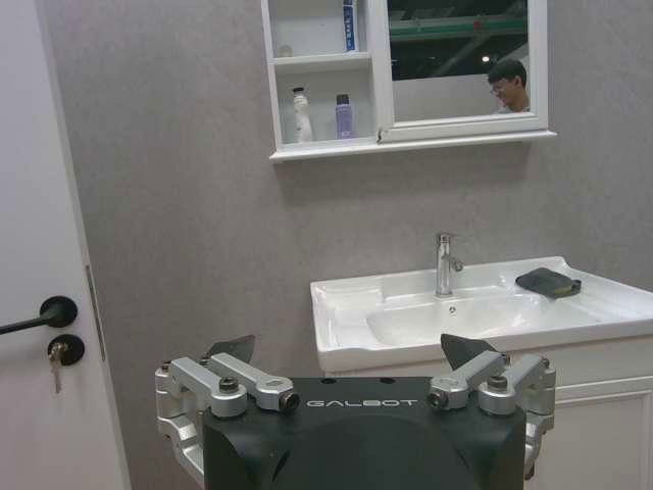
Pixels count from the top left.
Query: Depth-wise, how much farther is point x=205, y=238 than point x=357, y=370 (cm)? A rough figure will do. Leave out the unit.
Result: 38
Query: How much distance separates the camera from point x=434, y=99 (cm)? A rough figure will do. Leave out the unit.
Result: 105
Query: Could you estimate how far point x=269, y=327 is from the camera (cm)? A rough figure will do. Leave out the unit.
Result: 118
